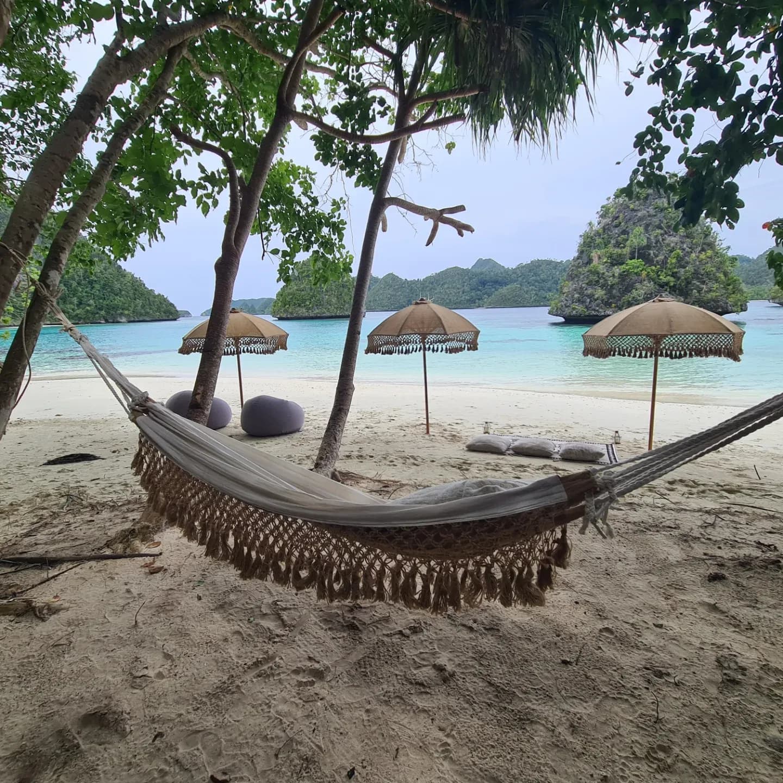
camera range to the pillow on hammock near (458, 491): 2004 mm
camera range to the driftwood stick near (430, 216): 4642 mm
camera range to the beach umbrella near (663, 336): 4946 mm
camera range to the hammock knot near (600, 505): 1720 mm
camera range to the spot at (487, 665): 2131 mm
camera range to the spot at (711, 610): 2379 mm
